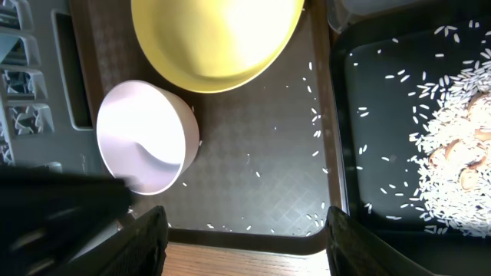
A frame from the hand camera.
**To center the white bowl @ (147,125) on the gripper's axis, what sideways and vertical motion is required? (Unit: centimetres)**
Left by 11.5 centimetres, then down by 3.9 centimetres

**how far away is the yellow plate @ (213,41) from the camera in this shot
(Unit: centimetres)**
Approximately 25.5 centimetres

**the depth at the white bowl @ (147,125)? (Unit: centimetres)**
Approximately 29.5 centimetres

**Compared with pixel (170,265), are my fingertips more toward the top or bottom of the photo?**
Top

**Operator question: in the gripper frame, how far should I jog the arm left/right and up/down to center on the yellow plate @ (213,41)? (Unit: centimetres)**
Left by 3.2 centimetres, then up by 5.4 centimetres

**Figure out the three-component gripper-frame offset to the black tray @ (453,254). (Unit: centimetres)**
Right by 16.7 centimetres, then down by 9.6 centimetres, then forward by 7.0 centimetres

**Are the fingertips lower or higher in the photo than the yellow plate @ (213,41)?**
Lower

